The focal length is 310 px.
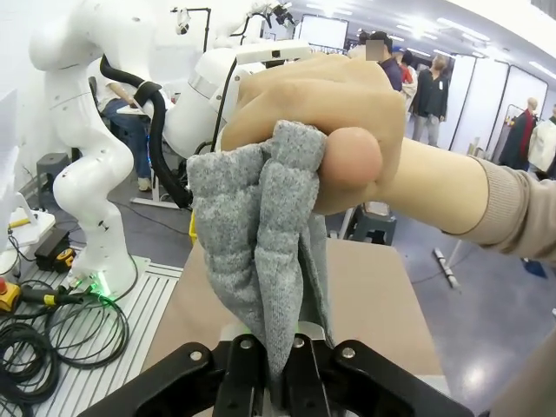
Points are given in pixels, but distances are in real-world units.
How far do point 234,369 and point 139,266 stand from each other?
0.916m

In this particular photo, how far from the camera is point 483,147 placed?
426.2 cm

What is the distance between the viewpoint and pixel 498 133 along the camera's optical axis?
3.912 m

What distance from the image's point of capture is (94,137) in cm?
64.4

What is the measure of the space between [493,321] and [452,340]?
1.525 feet

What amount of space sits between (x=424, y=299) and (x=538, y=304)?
1232mm

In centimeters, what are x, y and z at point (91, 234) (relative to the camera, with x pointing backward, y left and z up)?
(-67.4, 45.1, -3.5)

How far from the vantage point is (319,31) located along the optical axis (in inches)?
196.39

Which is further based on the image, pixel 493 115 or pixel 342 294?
pixel 493 115

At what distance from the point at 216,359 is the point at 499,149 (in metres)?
5.063

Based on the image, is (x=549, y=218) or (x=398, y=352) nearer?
(x=549, y=218)

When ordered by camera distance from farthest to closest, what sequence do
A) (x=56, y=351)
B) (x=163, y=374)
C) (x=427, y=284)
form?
(x=427, y=284)
(x=56, y=351)
(x=163, y=374)

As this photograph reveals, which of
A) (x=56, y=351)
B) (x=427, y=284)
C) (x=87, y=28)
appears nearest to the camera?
(x=87, y=28)

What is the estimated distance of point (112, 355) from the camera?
0.626m

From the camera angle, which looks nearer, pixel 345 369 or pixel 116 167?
pixel 345 369

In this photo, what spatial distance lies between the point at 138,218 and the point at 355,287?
2.050 m

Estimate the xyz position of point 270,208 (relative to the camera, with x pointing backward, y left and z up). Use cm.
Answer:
(-9.4, 0.2, 0.3)

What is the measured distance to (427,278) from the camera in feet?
7.073

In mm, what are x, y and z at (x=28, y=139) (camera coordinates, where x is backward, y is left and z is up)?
(-2157, 2267, 727)

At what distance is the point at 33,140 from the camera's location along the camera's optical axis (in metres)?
2.224

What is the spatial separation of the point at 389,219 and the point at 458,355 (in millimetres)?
1010

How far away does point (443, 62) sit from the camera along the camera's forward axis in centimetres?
346.9

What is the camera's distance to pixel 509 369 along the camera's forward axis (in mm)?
1435
